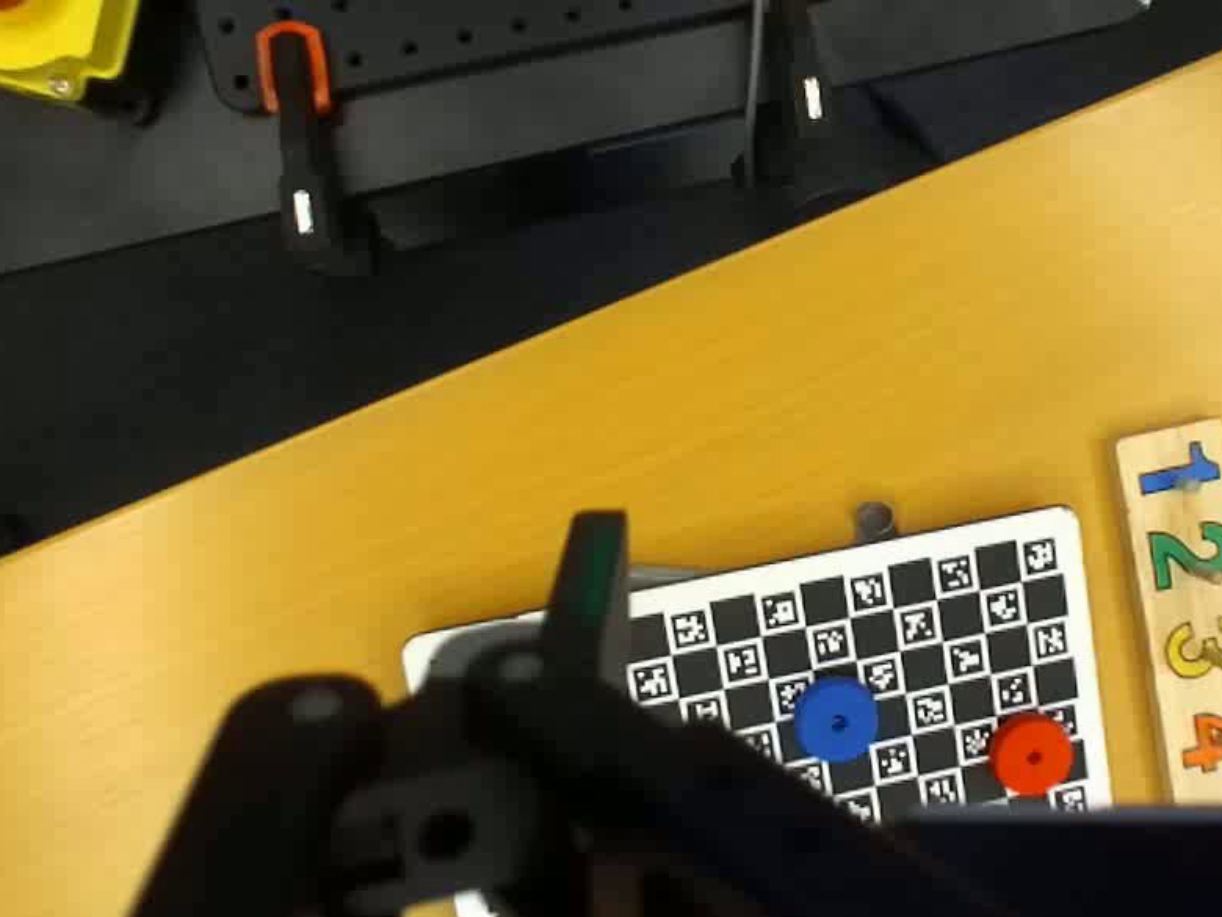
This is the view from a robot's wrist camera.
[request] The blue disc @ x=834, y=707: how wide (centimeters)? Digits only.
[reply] 3.6
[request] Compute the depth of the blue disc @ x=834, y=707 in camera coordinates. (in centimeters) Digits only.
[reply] 50.0
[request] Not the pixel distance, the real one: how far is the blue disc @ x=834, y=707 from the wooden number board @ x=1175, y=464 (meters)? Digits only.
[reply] 0.190
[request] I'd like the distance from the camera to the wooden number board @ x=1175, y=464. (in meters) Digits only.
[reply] 0.522
